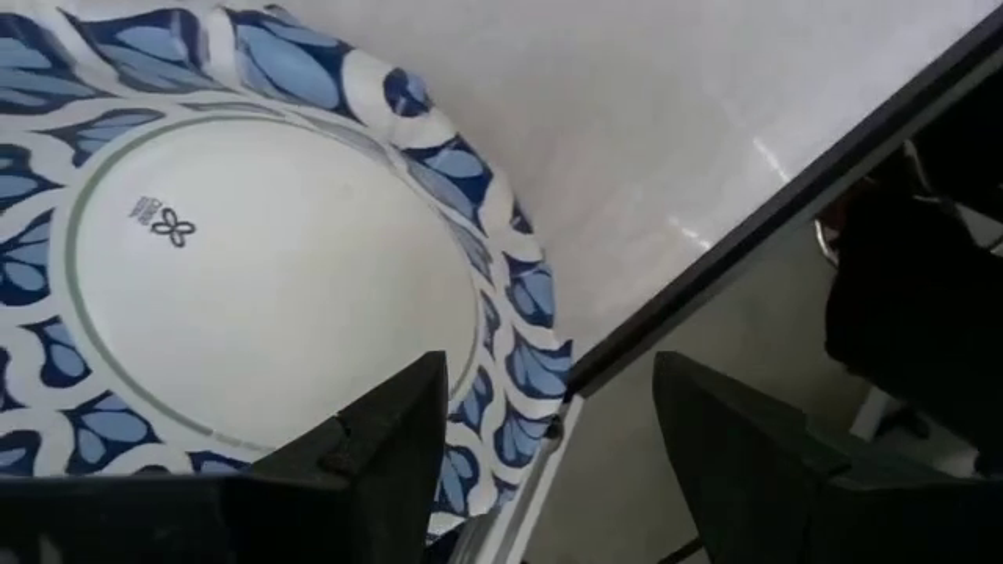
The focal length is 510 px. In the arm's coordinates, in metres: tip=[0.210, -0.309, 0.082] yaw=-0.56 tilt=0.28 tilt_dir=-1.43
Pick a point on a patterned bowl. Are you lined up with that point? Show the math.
Patterned bowl: pixel (235, 268)
Where the gripper would land: (539, 341)
Error right in the image ≈ -0.082 m
Error up in the image ≈ -0.002 m
Image right, in the arm's axes = (cos(yaw), sin(yaw)) = (cos(-0.56), sin(-0.56)) = (0.847, -0.531)
Image up, in the arm's axes = (-sin(yaw), cos(yaw)) = (0.531, 0.847)
Move = error right × image right + error up × image up = -0.082 × (0.847, -0.531) + (-0.002) × (0.531, 0.847) = (-0.071, 0.042) m
New position = tip + move = (0.210, -0.309) + (-0.071, 0.042) = (0.139, -0.267) m
Distance to move = √((-0.071)² + 0.042²) = 0.082 m
Lined up (within 0.02 m)? 0.082 ≥ 0.02, so no
